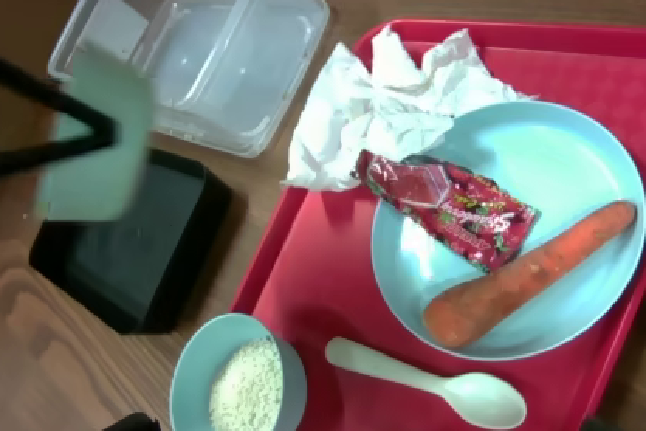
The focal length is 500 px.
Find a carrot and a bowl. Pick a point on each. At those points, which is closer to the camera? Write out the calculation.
Carrot: at (465, 312), depth ≈ 31.0 cm
Bowl: at (231, 329), depth ≈ 41.6 cm
Depths: 31.0 < 41.6
Closer to the camera: carrot
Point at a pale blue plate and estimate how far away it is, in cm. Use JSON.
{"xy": [550, 155], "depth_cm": 34.9}
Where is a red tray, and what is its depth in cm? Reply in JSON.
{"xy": [637, 76], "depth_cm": 33.9}
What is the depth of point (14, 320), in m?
0.662
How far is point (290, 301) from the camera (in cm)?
43.4
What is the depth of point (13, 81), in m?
0.237
